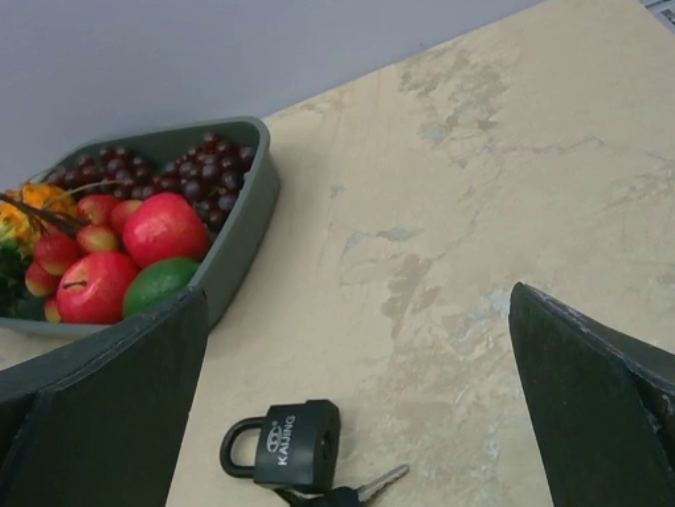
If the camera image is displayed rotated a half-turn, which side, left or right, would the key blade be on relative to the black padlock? left
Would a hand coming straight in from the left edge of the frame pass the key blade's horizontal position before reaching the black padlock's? no
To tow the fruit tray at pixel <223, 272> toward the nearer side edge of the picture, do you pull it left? yes
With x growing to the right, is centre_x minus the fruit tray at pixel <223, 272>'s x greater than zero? yes
